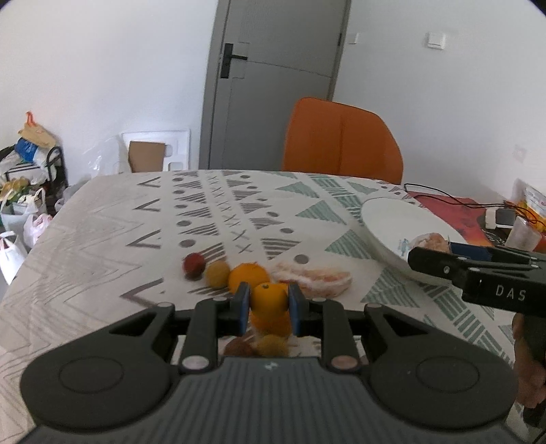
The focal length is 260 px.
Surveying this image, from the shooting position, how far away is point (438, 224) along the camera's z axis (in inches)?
14.99

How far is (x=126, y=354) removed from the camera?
56 millimetres

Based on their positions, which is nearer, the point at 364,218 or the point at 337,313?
the point at 337,313

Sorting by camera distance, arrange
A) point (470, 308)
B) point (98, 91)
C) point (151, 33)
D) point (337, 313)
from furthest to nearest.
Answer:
point (98, 91), point (151, 33), point (470, 308), point (337, 313)

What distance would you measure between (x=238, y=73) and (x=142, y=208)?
4.581ft

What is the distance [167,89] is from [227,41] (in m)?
0.474

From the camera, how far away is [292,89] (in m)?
1.521

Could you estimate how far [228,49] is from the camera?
1.256 m

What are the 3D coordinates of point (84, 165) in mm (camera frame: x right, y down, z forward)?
(-1268, -428, 1347)

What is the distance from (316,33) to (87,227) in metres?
1.763

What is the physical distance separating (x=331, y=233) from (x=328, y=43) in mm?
1672

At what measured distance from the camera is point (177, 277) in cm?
23.8

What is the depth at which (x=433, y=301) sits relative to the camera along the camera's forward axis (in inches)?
10.45

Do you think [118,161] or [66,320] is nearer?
[66,320]

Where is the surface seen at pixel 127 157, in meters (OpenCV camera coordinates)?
(-0.907, -0.447, 1.379)

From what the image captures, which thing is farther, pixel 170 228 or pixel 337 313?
pixel 170 228

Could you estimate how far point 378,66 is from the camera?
1140 mm

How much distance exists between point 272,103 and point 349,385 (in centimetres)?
172.6

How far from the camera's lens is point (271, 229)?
1.060ft

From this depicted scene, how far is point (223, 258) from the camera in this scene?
10.83 inches

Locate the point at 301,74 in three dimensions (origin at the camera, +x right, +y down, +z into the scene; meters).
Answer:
(0.207, -1.034, 1.475)

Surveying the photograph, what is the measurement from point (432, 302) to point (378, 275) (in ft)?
0.274

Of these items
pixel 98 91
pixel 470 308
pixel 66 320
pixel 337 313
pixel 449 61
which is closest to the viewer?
pixel 337 313
